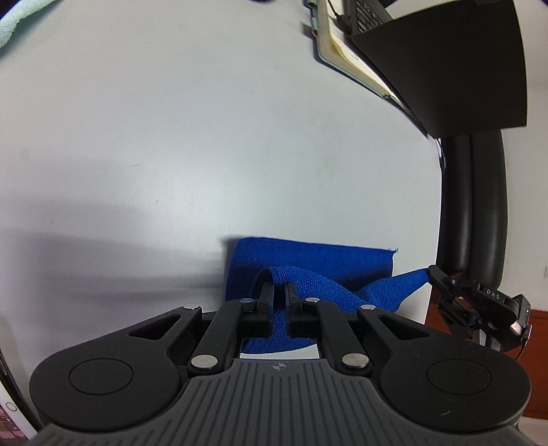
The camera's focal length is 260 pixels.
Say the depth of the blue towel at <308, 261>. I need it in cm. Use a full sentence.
The estimated depth of the blue towel at <308, 261> from the camera is 23cm.
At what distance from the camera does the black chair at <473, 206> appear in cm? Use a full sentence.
The black chair at <473, 206> lies at roughly 150cm from the camera.
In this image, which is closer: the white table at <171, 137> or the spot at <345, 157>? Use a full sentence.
Out of the white table at <171, 137> and the spot at <345, 157>, closest to the camera is the white table at <171, 137>.
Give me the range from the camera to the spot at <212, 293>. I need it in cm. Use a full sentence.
By my estimate, the spot at <212, 293> is 19cm from the camera.
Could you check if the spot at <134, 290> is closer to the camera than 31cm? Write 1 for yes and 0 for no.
1
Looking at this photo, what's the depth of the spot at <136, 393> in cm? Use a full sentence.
From the lens, the spot at <136, 393> is about 4cm away.
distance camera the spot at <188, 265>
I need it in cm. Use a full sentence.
The camera is separated from the spot at <188, 265> by 18cm.
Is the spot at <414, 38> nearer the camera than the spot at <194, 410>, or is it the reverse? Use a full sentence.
Between the spot at <414, 38> and the spot at <194, 410>, the one more in the foreground is the spot at <194, 410>.
